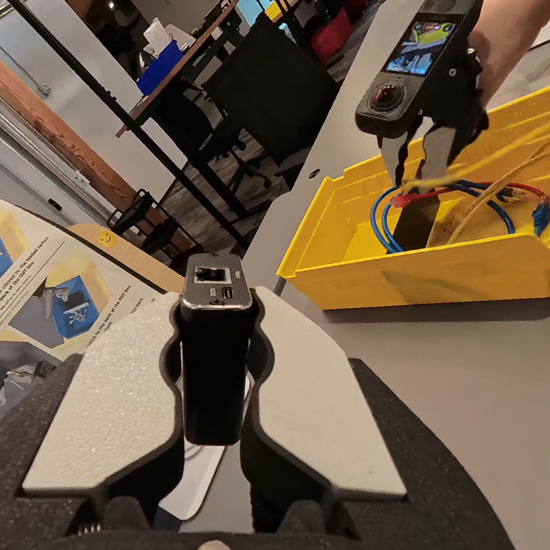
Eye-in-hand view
From where the picture was taken, the grey table near (457, 420) is about thirty-five centimetres away.
Judging by eye, the spot at (541, 543) is twenty-six centimetres from the camera.
The black switch near (214, 370) appears at a camera distance of twelve centimetres.
The estimated depth of the bin near (412, 270) from the camera is forty-one centimetres.
Of the spot at (231, 260) and the spot at (144, 473), the one with the larger depth is the spot at (231, 260).
Judging by eye, the spot at (197, 195) is two hundred fifteen centimetres from the camera.
The camera sees the spot at (528, 467) at a depth of thirty centimetres.
In camera coordinates, the spot at (497, 191) has a depth of forty-eight centimetres.
